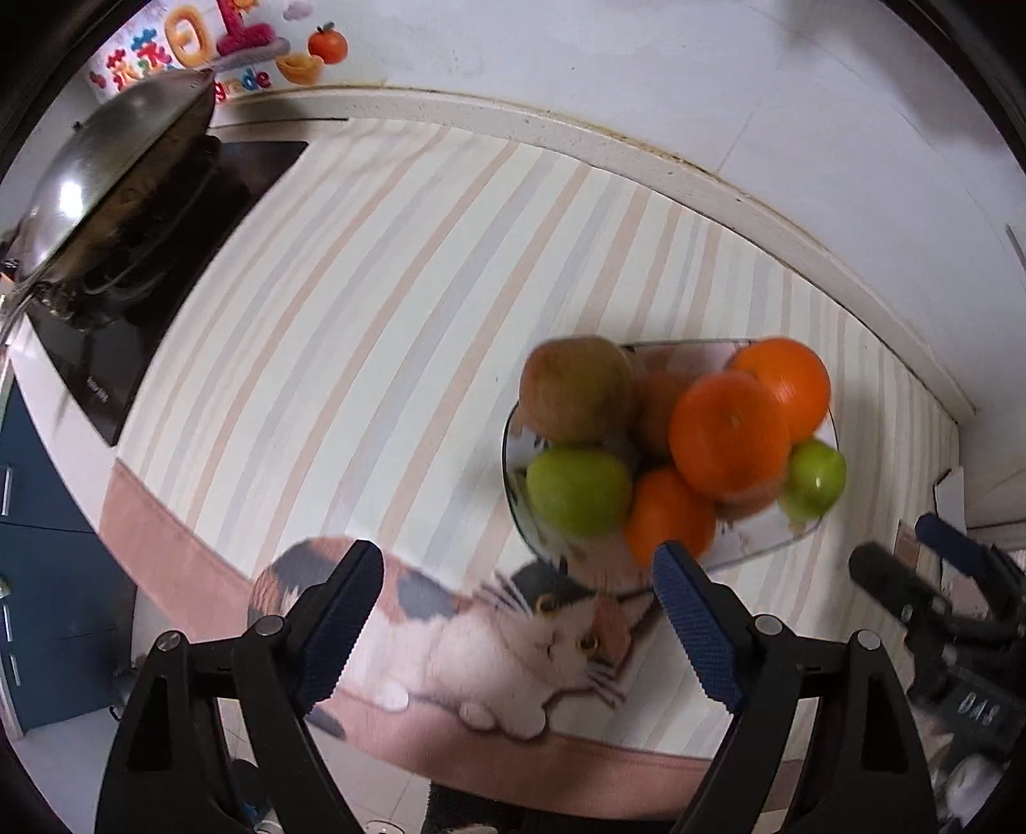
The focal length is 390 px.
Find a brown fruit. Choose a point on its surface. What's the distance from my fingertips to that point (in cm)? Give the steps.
Where the fingertips would meet: at (514, 537), depth ≈ 13.1 cm
Brown fruit: at (578, 395), depth ≈ 18.9 cm
Ahead = object depth - fingertip depth = 18.9 - 13.1 = 5.8 cm
Right of the fingertips ≈ 3.1 cm
Down from the fingertips ≈ -5.4 cm
Total distance = sqrt(ahead^2 + right^2 + down^2) = sqrt(5.8^2 + 3.1^2 + (-5.4)^2) = 8.5 cm
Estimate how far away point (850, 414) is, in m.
0.29
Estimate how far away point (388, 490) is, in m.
0.25
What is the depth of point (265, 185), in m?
0.31
